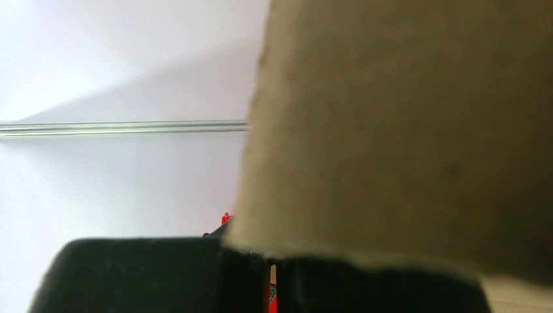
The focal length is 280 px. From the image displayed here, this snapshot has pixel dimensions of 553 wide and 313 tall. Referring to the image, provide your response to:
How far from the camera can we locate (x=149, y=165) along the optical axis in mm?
859

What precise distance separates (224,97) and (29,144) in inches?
25.11

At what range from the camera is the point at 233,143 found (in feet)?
2.94

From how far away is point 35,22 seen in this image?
44.6 centimetres

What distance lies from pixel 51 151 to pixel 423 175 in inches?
41.41

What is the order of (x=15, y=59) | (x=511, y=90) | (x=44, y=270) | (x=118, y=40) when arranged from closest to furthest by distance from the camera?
(x=511, y=90)
(x=118, y=40)
(x=15, y=59)
(x=44, y=270)

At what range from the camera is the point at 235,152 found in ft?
2.93

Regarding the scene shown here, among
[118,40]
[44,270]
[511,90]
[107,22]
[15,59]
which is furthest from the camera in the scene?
[44,270]

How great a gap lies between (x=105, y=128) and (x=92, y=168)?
129 mm

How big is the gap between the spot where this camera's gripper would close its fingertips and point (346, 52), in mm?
99

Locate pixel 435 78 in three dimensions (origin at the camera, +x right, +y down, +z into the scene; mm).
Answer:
(33, -16, 57)

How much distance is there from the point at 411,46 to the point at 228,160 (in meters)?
0.84

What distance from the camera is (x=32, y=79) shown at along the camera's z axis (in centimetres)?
60.5

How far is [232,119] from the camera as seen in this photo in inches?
33.38

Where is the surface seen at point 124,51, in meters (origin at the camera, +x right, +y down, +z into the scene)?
(-0.278, -0.193, 0.518)

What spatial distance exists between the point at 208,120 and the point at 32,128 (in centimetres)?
51.8

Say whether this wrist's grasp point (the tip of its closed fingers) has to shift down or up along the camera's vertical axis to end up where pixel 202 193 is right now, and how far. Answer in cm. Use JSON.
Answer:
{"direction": "down", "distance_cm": 10.0}

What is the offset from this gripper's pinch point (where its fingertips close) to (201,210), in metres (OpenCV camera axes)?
(-0.213, 0.149, 0.696)

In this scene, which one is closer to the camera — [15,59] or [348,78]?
[348,78]

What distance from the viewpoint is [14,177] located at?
2.675 feet

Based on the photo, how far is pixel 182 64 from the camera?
1.860ft

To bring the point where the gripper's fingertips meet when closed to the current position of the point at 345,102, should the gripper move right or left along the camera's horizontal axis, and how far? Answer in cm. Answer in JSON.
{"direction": "right", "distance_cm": 2.2}

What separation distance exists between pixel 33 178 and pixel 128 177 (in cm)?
27.2

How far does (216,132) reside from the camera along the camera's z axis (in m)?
0.90

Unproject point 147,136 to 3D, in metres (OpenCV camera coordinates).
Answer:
(-0.396, -0.058, 0.877)

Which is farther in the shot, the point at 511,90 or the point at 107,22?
the point at 107,22
